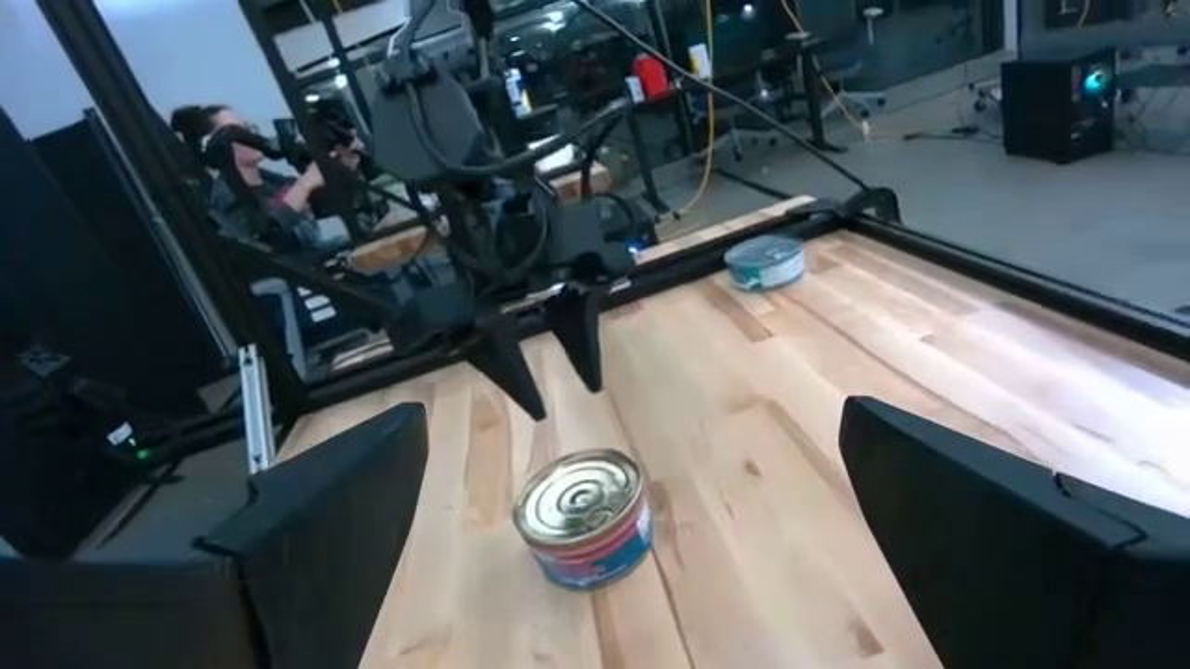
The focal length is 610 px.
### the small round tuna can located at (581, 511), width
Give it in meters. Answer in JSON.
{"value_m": 0.073}

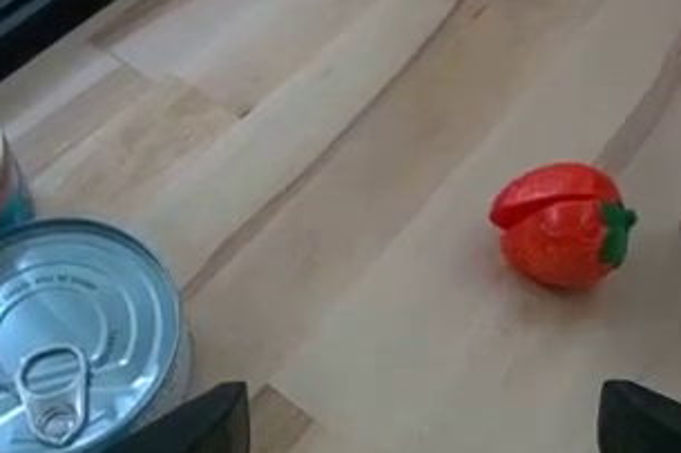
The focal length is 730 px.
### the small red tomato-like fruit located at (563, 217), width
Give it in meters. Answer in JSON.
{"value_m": 0.045}

